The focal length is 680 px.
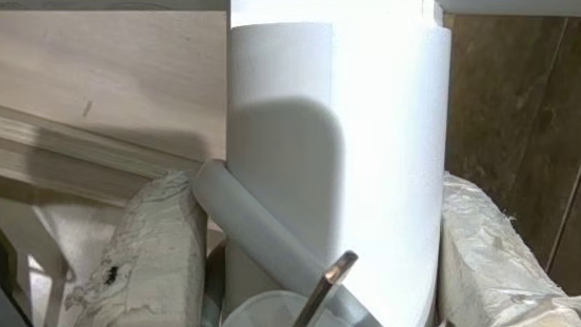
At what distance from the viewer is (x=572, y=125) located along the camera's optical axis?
578 millimetres

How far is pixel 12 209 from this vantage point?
0.890m

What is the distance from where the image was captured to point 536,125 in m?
0.624

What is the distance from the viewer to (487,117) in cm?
70.0

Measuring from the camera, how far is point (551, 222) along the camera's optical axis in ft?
1.840

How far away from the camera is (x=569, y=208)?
1.792 feet

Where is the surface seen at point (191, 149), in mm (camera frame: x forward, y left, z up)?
(702, 103, 13)

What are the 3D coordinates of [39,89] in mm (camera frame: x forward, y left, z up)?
(660, 245, 71)

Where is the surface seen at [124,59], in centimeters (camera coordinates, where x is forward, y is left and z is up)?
(67.8, 16.4, 10.2)

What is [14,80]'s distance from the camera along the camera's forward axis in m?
0.653

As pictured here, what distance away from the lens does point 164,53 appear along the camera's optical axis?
2.258ft

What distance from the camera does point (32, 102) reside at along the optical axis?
2.164ft
